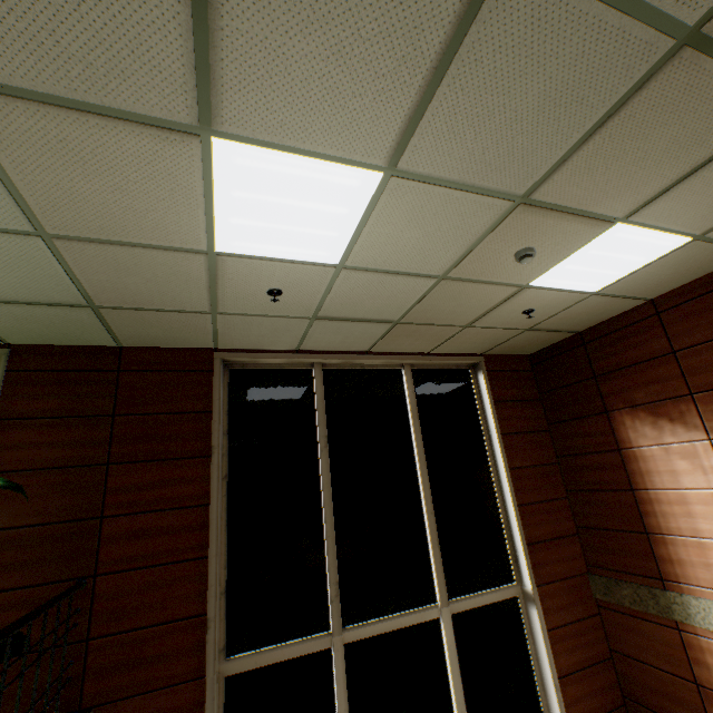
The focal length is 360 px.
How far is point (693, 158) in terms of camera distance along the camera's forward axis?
2262 millimetres

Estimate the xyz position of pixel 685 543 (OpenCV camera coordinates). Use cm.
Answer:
(371, 210, 402)

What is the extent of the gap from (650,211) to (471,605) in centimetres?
472

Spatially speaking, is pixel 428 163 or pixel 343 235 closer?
pixel 428 163

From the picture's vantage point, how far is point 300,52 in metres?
1.48

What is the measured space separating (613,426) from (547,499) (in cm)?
142

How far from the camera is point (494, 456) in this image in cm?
536

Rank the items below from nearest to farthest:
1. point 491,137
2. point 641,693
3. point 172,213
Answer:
point 491,137, point 172,213, point 641,693

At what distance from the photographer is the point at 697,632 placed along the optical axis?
3902 millimetres

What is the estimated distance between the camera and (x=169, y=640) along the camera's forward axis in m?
3.35

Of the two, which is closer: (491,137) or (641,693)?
(491,137)

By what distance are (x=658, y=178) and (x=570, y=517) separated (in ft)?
15.6

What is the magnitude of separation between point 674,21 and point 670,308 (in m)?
3.64

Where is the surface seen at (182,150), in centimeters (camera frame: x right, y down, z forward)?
(-90, -106, 184)

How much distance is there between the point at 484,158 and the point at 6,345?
4793mm

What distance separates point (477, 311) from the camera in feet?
13.6

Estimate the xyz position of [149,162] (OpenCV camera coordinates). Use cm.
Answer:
(-109, -103, 188)

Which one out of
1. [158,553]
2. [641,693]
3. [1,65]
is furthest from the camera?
[641,693]

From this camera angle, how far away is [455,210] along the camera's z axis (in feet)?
8.14

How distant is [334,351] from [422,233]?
99.9 inches

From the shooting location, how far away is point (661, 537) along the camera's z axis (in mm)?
4242

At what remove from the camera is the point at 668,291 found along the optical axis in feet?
13.8

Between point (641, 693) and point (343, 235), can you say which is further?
point (641, 693)
